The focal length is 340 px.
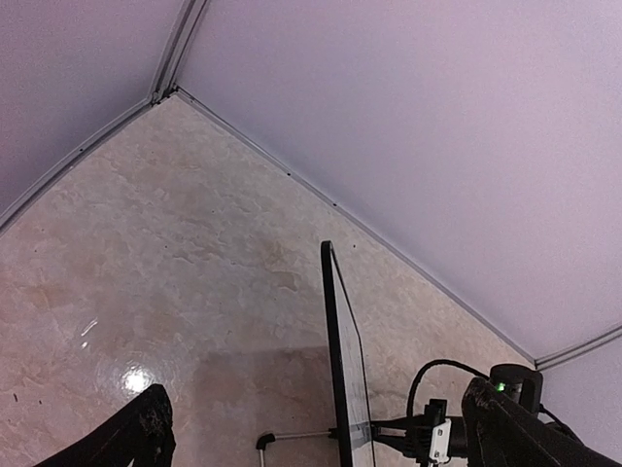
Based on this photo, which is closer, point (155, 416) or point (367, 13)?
point (155, 416)

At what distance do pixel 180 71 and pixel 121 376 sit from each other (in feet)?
1.66

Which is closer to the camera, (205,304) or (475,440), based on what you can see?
(475,440)

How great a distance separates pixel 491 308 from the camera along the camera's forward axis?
0.73m

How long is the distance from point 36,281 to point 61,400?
12.9 cm

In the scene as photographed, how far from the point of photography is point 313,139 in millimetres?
572

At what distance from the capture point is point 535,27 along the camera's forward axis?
1.125 feet

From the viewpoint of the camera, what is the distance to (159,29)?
424 millimetres

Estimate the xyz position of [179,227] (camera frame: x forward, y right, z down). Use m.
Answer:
(0.426, -0.173, -0.009)

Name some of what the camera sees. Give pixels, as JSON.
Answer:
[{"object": "wire stand", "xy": [292, 436]}]

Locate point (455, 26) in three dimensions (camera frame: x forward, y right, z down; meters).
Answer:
(0.384, 0.197, -0.284)

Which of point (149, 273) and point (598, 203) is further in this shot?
point (598, 203)

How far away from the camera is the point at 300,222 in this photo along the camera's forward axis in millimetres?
556

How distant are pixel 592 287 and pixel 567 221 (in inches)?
9.09

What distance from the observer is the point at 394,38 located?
1.385 ft

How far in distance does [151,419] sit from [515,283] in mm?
756

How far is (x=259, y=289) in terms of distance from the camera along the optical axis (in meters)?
0.45

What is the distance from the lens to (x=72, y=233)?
0.34 metres
